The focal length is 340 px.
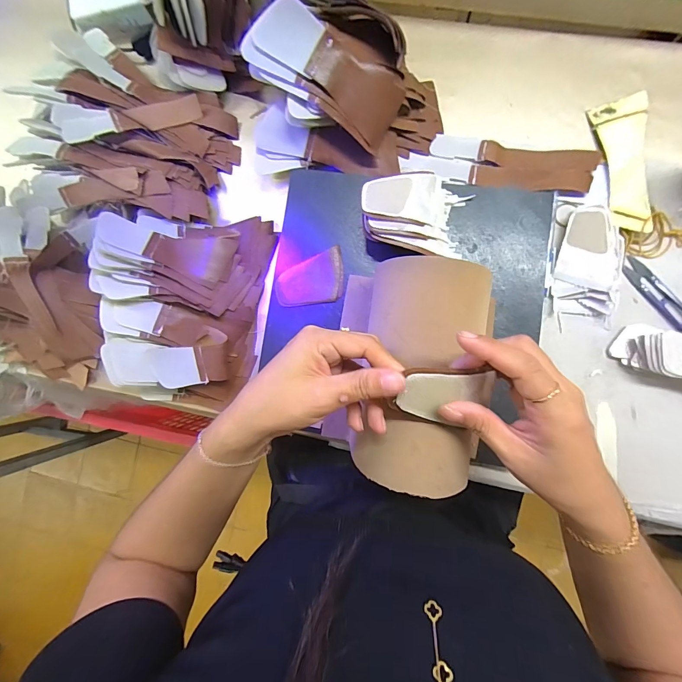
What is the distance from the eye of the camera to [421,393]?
0.235 meters

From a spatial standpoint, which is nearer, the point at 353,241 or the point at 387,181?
the point at 387,181

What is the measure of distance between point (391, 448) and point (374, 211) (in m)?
0.227

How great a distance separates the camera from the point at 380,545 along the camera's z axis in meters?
0.238

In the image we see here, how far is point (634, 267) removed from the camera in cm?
38.1

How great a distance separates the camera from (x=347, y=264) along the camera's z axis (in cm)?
39.9

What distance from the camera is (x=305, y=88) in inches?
13.81

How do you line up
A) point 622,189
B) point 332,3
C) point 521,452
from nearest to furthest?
point 521,452 < point 332,3 < point 622,189

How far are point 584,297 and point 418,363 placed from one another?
0.817ft

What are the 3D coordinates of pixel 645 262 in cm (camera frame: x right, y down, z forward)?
(34.0, -8.7, 38.4)

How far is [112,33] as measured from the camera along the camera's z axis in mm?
451

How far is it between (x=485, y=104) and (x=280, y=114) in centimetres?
24.2

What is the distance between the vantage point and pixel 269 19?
0.324 metres

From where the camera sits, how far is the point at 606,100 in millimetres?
389

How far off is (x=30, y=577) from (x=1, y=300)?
1.628m

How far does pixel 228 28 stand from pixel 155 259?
263 millimetres

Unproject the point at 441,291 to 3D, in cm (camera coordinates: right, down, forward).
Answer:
(7.5, -3.8, 25.9)

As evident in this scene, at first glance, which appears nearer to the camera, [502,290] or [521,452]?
[521,452]

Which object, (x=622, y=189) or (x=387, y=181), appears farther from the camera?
(x=622, y=189)

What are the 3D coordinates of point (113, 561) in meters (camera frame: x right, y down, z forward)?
(-0.190, 0.184, 0.287)

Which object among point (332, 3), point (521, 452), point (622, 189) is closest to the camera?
point (521, 452)

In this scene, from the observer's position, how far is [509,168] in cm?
39.7

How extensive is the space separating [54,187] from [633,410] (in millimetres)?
706
